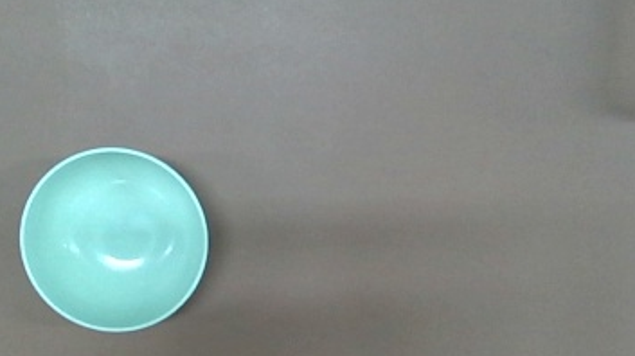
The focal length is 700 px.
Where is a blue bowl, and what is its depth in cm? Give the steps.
Pixel: (116, 231)
Edges: (20, 240), (207, 240)
Span in pixels = 207 - 20 = 187 px
Physical span ≈ 13.8 cm
Depth = focal length * physical span / span in pixels = 700 * 13.8 / 187 = 51.7 cm
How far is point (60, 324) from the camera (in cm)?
56.4
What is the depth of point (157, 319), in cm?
51.3
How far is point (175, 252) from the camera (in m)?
0.540
